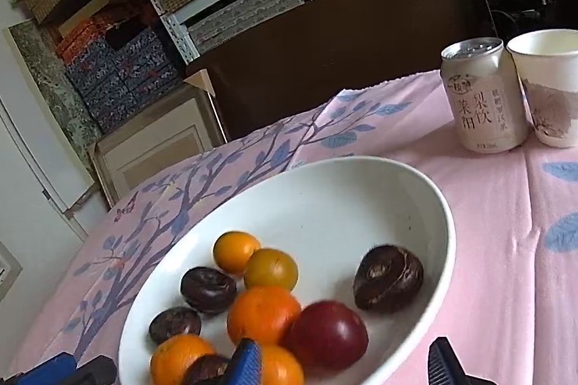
1. Suppose the arm on whichever side of the frame is closer handles the wide white ceramic plate @ column 424, row 197. Is that the left-side arm?
No.
2. For a person standing where the camera is and facing the same way, which hand, left or right, is farther from the wide white ceramic plate @ column 424, row 197?
Left.
